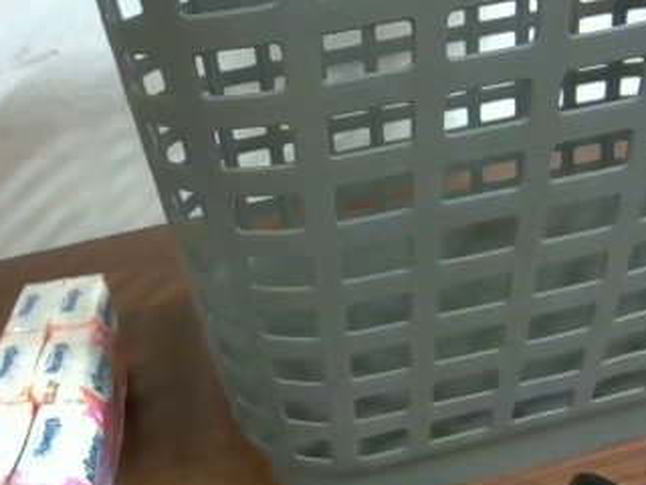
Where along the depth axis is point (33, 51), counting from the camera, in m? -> 0.523
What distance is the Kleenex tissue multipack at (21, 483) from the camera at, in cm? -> 23.7
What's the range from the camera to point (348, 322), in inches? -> 9.4
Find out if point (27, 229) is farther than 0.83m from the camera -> No
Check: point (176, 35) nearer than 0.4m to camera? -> Yes
